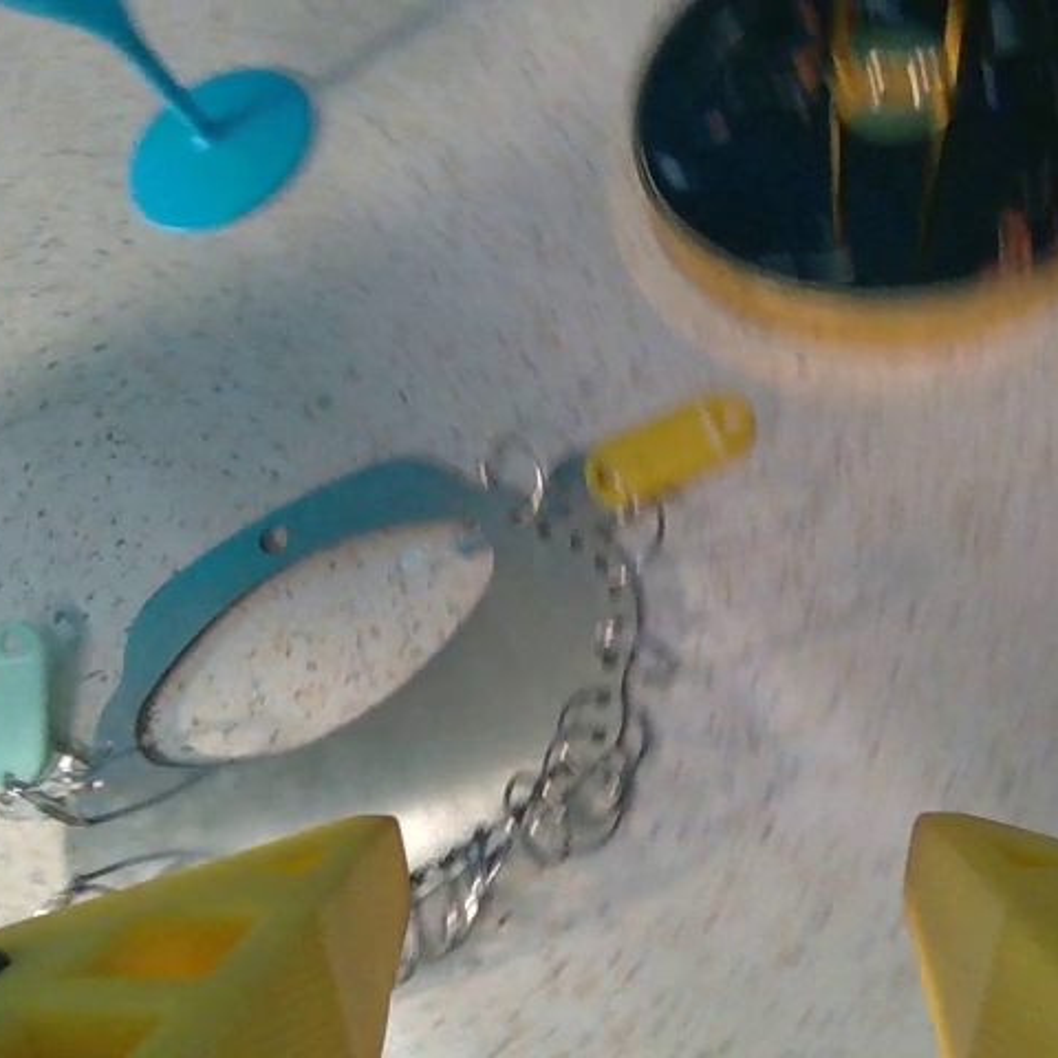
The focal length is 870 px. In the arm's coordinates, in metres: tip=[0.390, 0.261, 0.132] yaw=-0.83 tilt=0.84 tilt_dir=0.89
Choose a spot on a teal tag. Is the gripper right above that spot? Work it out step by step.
Teal tag: at (12, 702)
Going straight down, the gripper lands at: (738, 862)
Error right in the image ≈ -0.208 m
Error up in the image ≈ 0.045 m
Image right, in the arm's axes = (cos(yaw), sin(yaw)) = (cos(-0.83), sin(-0.83)) = (0.675, -0.738)
Image up, in the arm's axes = (-sin(yaw), cos(yaw)) = (0.738, 0.675)
Move = error right × image right + error up × image up = -0.208 × (0.675, -0.738) + 0.045 × (0.738, 0.675) = (-0.107, 0.184) m
Goal = tip + move = (0.390, 0.261) + (-0.107, 0.184) = (0.283, 0.445) m
Length of the move = √((-0.107)² + 0.184²) = 0.213 m
Lined up (within 0.02 m)? 0.213 ≥ 0.02, so no
